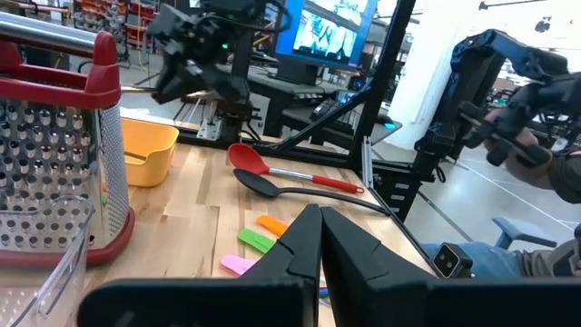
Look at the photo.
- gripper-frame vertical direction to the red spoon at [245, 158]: Down
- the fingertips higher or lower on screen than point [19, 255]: Higher
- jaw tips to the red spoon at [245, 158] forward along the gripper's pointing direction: 41.5 centimeters
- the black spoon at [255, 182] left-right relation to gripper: Left
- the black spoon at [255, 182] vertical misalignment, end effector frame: 13.8 centimeters down
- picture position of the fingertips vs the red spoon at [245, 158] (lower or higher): Lower
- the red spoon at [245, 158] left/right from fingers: 9.9 centimeters left
